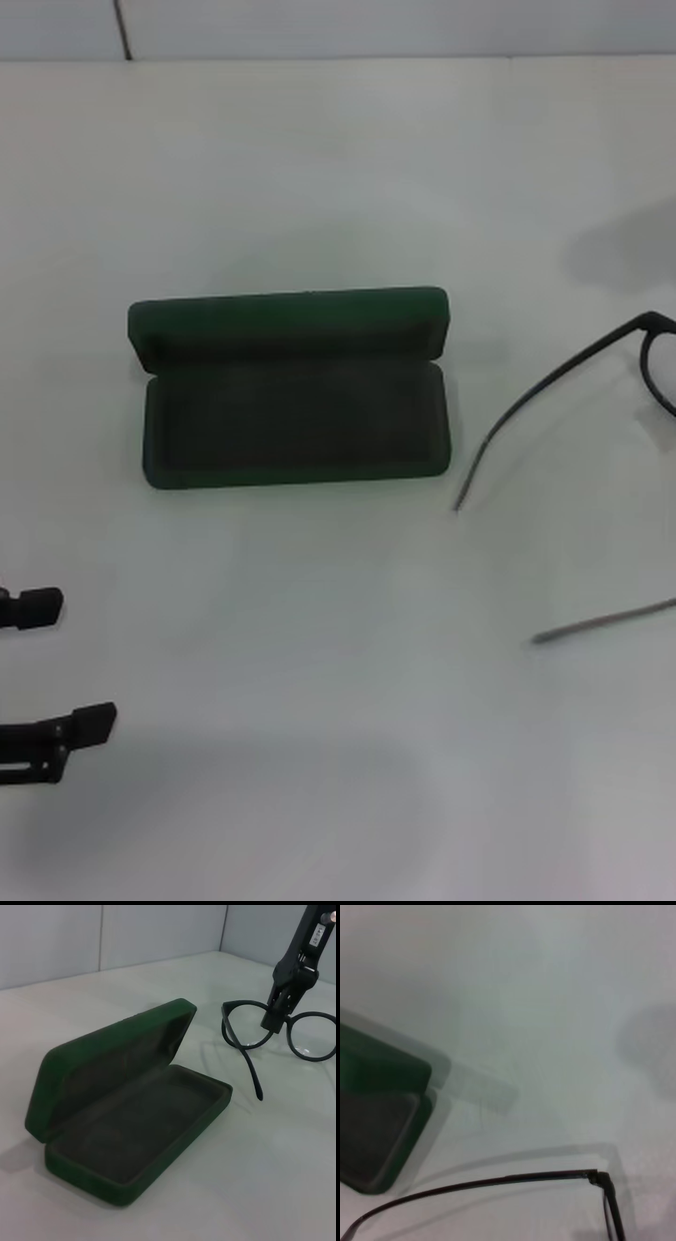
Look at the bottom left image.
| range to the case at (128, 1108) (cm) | 32 |
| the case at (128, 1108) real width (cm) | 10 |
